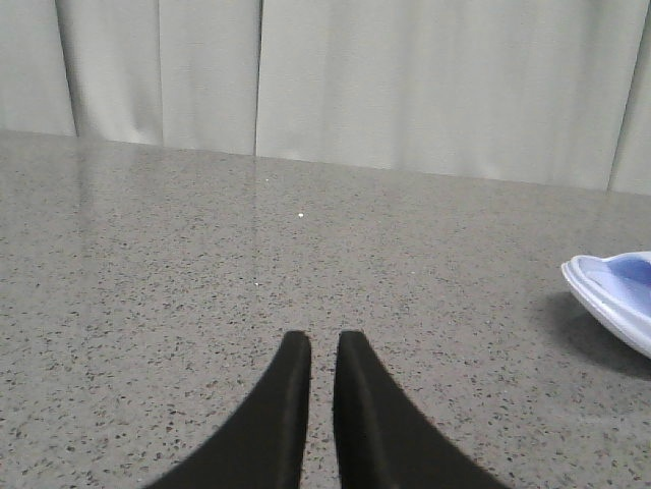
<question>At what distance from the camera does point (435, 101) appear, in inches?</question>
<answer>It's roughly 23.6 in from the lens.</answer>
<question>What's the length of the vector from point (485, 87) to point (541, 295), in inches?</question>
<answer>Estimated: 12.6 in.</answer>
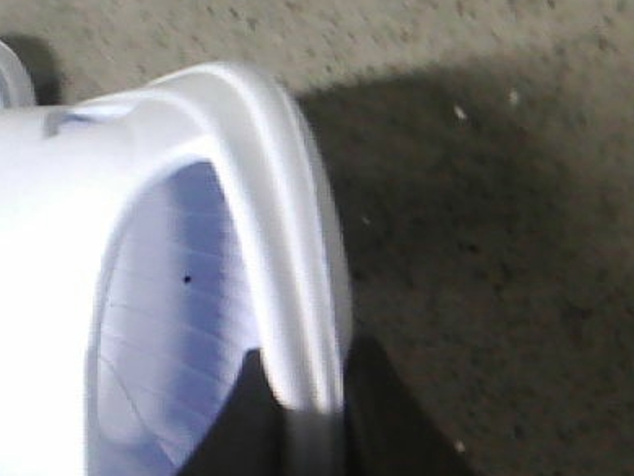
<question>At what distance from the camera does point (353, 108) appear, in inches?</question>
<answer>It's roughly 9.5 in from the lens.</answer>
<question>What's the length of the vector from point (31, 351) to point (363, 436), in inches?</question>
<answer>Estimated: 2.5 in.</answer>
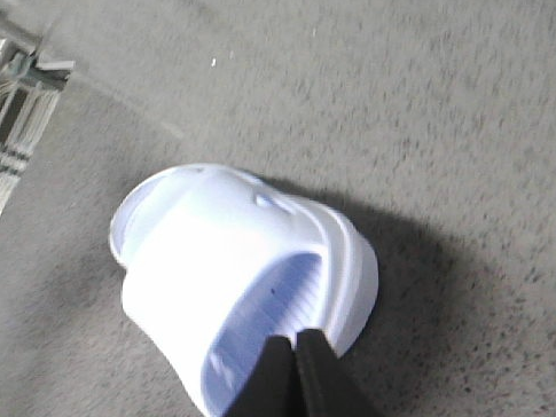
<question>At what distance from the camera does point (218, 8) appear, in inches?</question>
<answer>It's roughly 22.5 in from the lens.</answer>
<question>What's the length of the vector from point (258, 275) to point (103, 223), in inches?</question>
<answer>Estimated: 15.0 in.</answer>
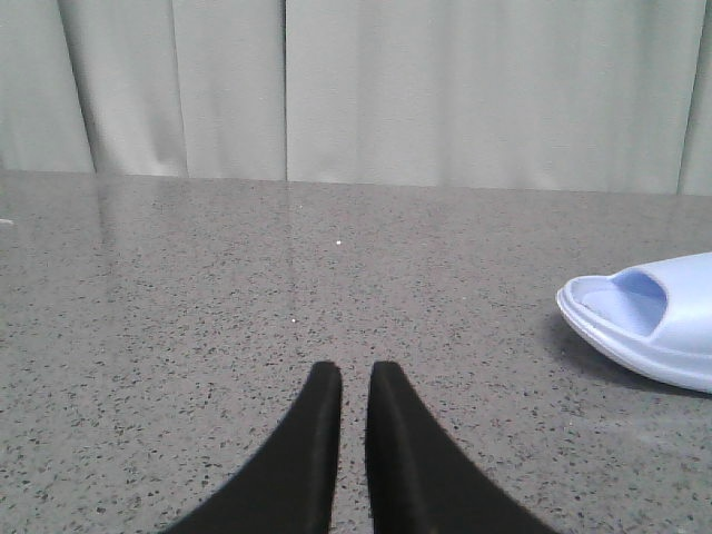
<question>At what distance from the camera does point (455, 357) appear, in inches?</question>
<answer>It's roughly 11.8 in from the lens.</answer>
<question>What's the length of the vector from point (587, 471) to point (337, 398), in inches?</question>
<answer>Estimated: 6.9 in.</answer>
